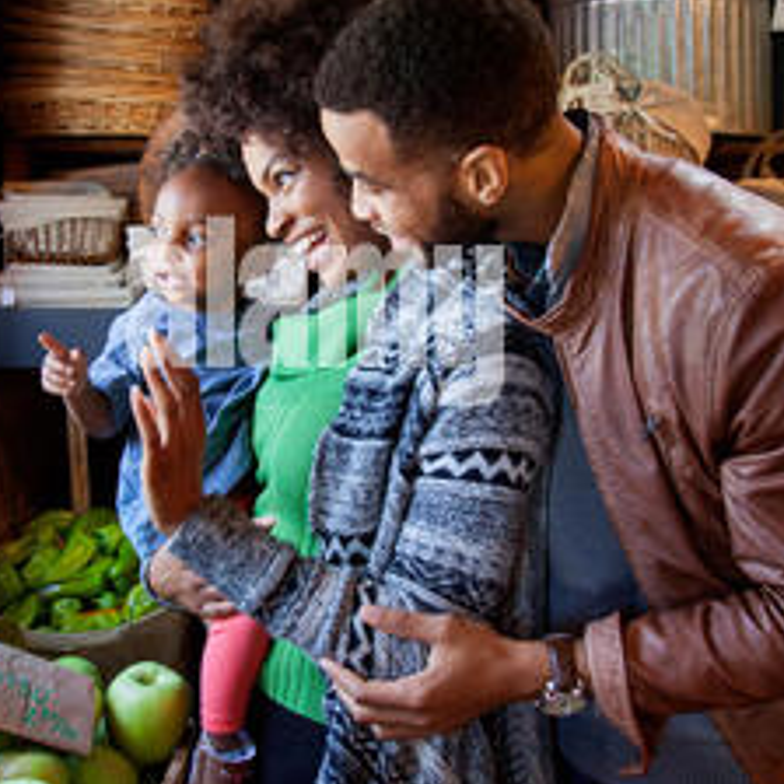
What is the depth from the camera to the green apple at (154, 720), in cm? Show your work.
Edge pixels: (148, 661), (148, 767)
Actual size parallel to the image plane ~ 16.0 cm
Size in the image = 767 - 661 = 106 px
Focal length ~ 1080 px
Distance from the camera = focal length * actual size / size in the image = 1080 * 16.0 / 106 = 163.0 cm
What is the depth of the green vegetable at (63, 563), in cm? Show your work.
Edge pixels: (23, 577), (96, 544)
Actual size parallel to the image plane ~ 16.6 cm
Size in the image = sqrt((96 - 23)**2 + (577 - 544)**2) = 80 px
Distance from the camera = focal length * actual size / size in the image = 1080 * 16.6 / 80 = 224.1 cm
